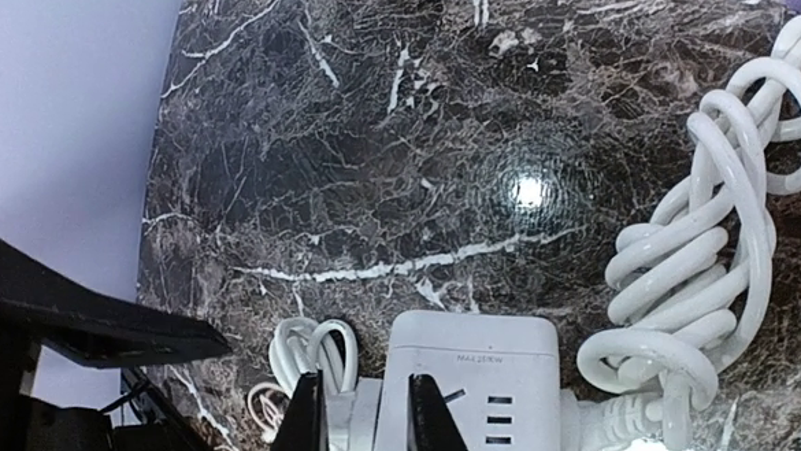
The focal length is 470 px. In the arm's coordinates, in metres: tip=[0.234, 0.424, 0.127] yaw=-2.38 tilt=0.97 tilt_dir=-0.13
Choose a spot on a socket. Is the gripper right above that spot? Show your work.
Socket: at (473, 383)
Where the gripper would land: (386, 396)
Gap right in the picture ≈ -0.005 m (measured parallel to the ground, though from here the point appears right of the landing spot)
Gap up in the picture ≈ -0.007 m (measured parallel to the ground, though from here the point appears above the landing spot)
Picture right, in the arm's axes = (cos(yaw), sin(yaw)) = (cos(-2.38), sin(-2.38)) = (-0.724, -0.690)
Picture up, in the arm's axes = (-sin(yaw), cos(yaw)) = (0.690, -0.724)
Move = gap right · picture right + gap up · picture up = -0.005 · (-0.724, -0.690) + (-0.007) · (0.690, -0.724) = (-0.001, 0.009) m
New position = tip + move = (0.234, 0.424) + (-0.001, 0.009) = (0.233, 0.433) m
Distance to move = √((-0.001)² + 0.009²) = 0.009 m
Lined up (within 0.02 m)? 0.009 < 0.02, so yes
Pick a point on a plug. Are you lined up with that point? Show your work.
Plug: at (619, 420)
Where the gripper would land: (386, 396)
Gap right in the picture ≈ 0.032 m
Gap up in the picture ≈ -0.025 m
Picture right, in the arm's axes = (cos(yaw), sin(yaw)) = (cos(-2.38), sin(-2.38)) = (-0.724, -0.690)
Picture up, in the arm's axes = (-sin(yaw), cos(yaw)) = (0.690, -0.724)
Move = gap right · picture right + gap up · picture up = 0.032 · (-0.724, -0.690) + (-0.025) · (0.690, -0.724) = (-0.040, -0.004) m
New position = tip + move = (0.234, 0.424) + (-0.040, -0.004) = (0.194, 0.420) m
Distance to move = √((-0.040)² + (-0.004)²) = 0.040 m
Lined up (within 0.02 m)? 0.040 ≥ 0.02, so no
